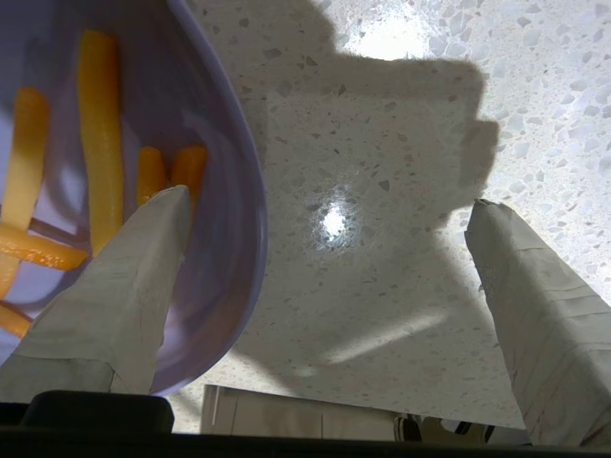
**Depth check: is the spot at [435, 292] in front of the spot at [30, 252] from the camera's point of view?**
no

**Along the viewing direction, how far away is the spot at [245, 390]? I need it in inches.**
7.9 inches

**is the spot at [46, 271] further away than 2.5 inches from cam**
yes

**depth from camera for the spot at [422, 25]
I need it in inches.**
4.3 inches

**how far away is the spot at [30, 252] from the spot at [435, 292]
I need it in inches.**
5.9 inches

**Now determine: the spot at [522, 95] or the spot at [460, 342], which is farther from the camera?**
the spot at [460, 342]

**Give the 3D distance separating the spot at [422, 25] and the spot at [522, 95]. I need it in inches.**
1.4 inches

